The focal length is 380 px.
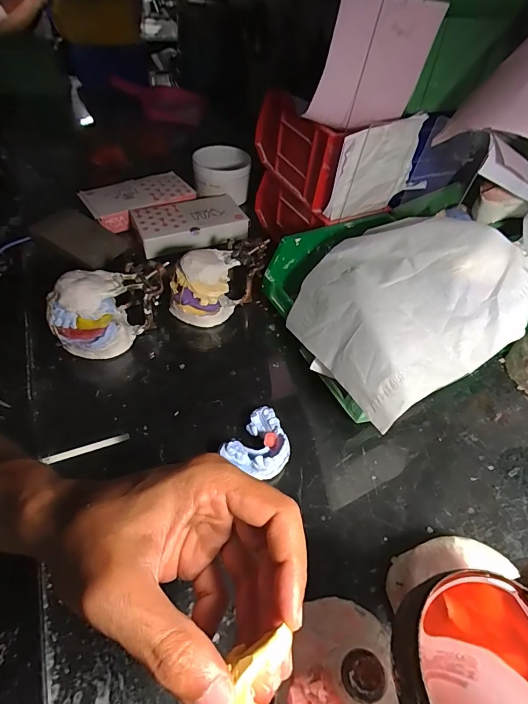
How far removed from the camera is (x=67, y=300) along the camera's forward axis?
35.8 centimetres

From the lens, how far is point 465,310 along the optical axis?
311mm

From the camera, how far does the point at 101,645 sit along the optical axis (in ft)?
0.812

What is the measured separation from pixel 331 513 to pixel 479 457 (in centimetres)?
16.0

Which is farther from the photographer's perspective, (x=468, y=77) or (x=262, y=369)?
(x=468, y=77)

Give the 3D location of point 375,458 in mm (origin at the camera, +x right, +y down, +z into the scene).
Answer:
(103, 99, 353)

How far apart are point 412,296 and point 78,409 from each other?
1.067 ft

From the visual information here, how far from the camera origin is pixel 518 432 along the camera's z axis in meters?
0.386

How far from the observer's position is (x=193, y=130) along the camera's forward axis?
889 mm

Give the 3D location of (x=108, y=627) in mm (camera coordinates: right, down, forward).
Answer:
(-58, 103, 138)

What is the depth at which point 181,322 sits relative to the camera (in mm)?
448

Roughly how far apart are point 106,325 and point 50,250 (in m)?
0.190

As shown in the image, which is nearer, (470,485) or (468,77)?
(470,485)

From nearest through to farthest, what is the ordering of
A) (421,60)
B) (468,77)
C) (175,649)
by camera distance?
(175,649)
(421,60)
(468,77)

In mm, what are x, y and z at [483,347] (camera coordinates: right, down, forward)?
(168, -3, 296)

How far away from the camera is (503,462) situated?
1.187 ft

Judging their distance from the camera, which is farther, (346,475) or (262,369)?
(262,369)

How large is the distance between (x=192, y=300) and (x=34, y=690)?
1.118 feet

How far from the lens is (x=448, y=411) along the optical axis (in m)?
0.395

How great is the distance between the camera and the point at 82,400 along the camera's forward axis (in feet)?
1.224

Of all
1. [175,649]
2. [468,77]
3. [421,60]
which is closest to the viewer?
[175,649]

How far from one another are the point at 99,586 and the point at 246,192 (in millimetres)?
593

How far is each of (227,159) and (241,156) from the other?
24 millimetres
